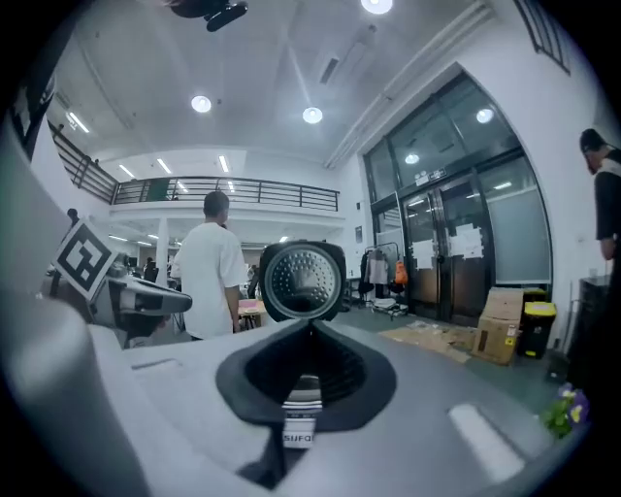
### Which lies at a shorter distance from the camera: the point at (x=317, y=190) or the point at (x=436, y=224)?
the point at (x=436, y=224)

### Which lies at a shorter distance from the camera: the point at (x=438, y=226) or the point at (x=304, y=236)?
the point at (x=438, y=226)

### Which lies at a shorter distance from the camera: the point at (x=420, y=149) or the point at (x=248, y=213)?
the point at (x=420, y=149)

